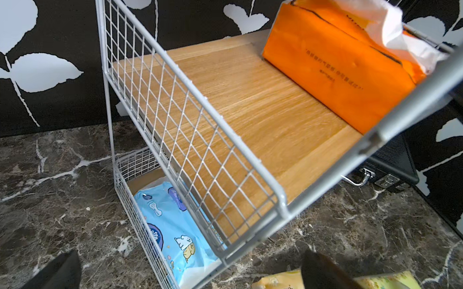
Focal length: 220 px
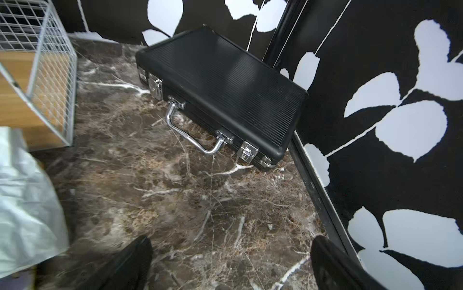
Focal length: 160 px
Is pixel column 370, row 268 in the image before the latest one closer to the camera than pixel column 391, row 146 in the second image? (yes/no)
No.
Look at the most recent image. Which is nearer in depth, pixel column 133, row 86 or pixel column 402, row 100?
Pixel column 402, row 100.
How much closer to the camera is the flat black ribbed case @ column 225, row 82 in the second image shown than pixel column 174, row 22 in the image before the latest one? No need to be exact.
9 centimeters.
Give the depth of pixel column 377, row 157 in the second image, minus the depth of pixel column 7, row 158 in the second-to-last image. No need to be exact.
-4 centimeters.
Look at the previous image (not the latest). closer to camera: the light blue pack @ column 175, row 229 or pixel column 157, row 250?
Pixel column 157, row 250.
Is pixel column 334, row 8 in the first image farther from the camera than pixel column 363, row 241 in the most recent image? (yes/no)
No.
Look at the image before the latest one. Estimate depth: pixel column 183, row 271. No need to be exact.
About 29 centimeters.
